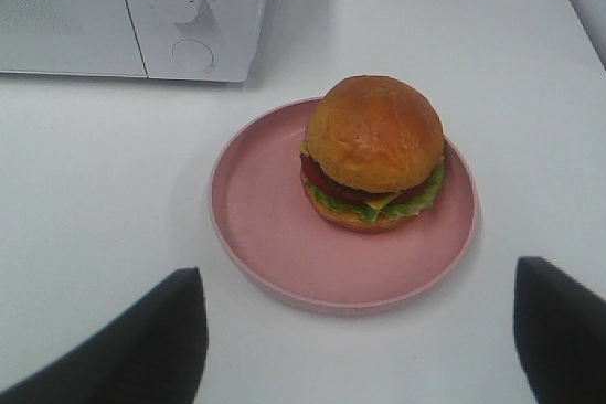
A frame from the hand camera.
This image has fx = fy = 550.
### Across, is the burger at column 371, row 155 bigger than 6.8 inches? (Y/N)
N

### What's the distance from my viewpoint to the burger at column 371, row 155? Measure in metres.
0.369 metres

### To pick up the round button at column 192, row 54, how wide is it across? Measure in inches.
1.4 inches

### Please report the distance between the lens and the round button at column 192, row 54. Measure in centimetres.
50.0 centimetres

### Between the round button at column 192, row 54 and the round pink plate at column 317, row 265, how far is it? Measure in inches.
9.1 inches

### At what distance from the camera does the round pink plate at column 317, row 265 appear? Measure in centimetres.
40.2 centimetres

